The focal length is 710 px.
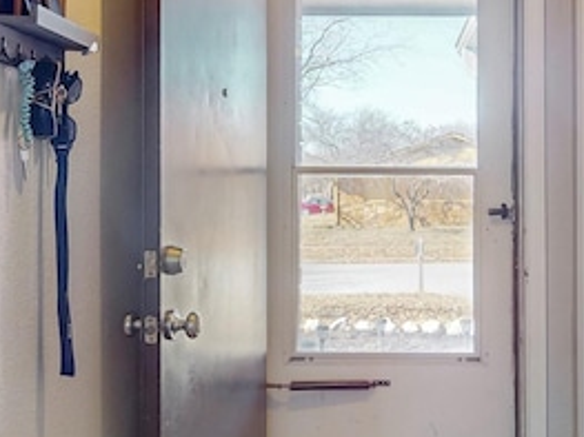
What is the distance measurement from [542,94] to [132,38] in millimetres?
1195

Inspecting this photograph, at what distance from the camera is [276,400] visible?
2.33m

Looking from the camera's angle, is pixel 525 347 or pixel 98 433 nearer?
pixel 98 433

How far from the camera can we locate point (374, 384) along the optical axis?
2284mm

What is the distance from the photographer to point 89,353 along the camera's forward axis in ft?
4.95

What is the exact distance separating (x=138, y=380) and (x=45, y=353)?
1.18ft

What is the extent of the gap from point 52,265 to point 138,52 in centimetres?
62

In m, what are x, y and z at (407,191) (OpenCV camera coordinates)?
(0.38, -0.09, 2.27)

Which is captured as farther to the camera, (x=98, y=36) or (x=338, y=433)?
(x=338, y=433)

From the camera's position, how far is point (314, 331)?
7.66 feet

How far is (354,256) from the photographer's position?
2.30 meters

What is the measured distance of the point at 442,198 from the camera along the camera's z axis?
7.41 ft

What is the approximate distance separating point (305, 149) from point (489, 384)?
0.98 meters

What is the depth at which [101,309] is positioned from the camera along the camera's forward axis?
1553 mm

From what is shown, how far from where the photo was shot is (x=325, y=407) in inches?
90.8

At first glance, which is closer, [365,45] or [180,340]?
[180,340]

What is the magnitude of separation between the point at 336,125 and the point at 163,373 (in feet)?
3.63

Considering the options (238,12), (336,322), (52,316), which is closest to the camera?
(52,316)

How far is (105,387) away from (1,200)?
52 centimetres

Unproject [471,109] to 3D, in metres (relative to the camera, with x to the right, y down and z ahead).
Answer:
(0.59, -0.36, 2.25)

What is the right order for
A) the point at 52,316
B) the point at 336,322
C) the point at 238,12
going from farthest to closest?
the point at 336,322
the point at 238,12
the point at 52,316

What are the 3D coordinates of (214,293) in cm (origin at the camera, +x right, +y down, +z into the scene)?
(-18, 19, 177)

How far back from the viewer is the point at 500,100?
222cm
